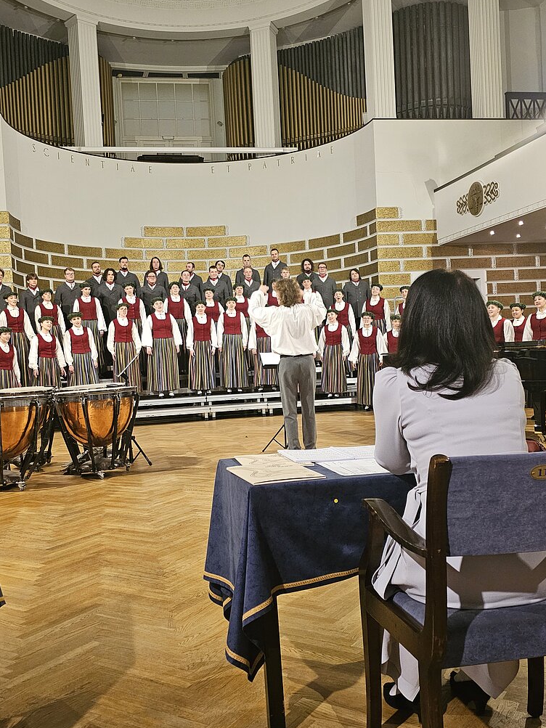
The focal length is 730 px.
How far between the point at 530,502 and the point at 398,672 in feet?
2.09

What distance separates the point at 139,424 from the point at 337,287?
4.76m

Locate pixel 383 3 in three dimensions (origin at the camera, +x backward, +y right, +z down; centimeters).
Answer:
(-1244, 190, -618)

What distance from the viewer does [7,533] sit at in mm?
3903

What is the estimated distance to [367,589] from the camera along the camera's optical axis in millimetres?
1738

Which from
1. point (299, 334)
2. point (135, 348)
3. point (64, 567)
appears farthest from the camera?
point (135, 348)

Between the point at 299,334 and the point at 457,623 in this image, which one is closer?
the point at 457,623

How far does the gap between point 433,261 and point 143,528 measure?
9.68 m

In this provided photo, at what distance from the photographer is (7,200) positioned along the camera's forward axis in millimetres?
11153

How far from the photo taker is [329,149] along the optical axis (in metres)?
13.2

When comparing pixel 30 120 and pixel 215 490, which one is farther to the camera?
pixel 30 120

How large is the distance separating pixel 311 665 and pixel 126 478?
341cm

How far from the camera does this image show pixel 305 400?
543 cm

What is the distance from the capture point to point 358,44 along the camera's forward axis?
1386 centimetres

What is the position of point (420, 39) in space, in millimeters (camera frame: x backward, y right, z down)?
(-13384, 2712, -5989)

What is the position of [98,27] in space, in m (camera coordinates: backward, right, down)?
(-13.60, -3.29, -6.34)

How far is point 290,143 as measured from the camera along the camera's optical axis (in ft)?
47.1

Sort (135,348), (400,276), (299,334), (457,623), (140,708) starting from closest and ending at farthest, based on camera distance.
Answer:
(457,623), (140,708), (299,334), (135,348), (400,276)

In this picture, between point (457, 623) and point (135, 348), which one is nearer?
point (457, 623)

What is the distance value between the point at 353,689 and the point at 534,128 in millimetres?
12610

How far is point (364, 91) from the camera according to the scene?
45.3 feet

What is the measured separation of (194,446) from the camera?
690cm

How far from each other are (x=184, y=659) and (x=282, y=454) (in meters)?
0.72
